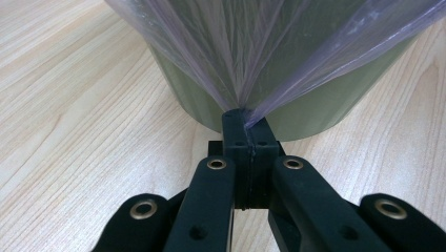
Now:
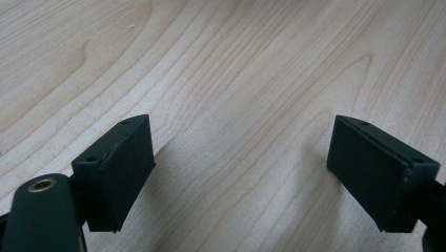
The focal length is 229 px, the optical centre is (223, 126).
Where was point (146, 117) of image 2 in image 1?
on the gripper
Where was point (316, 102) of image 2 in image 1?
out of view
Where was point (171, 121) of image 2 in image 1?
out of view
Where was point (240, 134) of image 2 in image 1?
out of view
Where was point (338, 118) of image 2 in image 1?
on the gripper
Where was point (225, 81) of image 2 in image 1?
out of view
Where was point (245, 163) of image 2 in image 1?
out of view
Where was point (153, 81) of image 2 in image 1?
out of view
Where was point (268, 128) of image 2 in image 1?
out of view
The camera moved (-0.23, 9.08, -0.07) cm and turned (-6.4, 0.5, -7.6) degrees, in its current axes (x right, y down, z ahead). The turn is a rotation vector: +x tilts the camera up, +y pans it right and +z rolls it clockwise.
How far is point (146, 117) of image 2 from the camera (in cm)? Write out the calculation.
Same point in image 1: it moves with the camera, so can't triangulate
Depth by eye ≈ 8.7 cm
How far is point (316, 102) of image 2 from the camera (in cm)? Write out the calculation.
Same point in image 1: out of view, so can't triangulate
Depth by eye ≈ 11.6 cm
